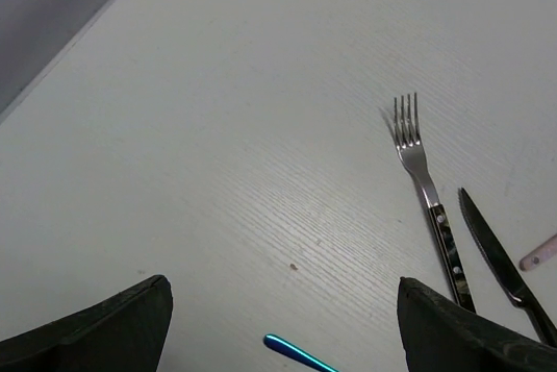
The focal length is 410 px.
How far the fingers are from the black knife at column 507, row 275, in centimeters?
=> 29 cm.
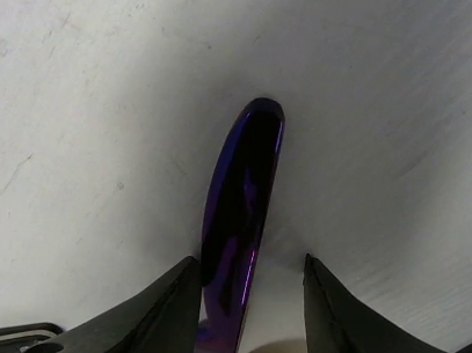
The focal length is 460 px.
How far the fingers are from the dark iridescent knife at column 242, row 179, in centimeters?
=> 4 cm.
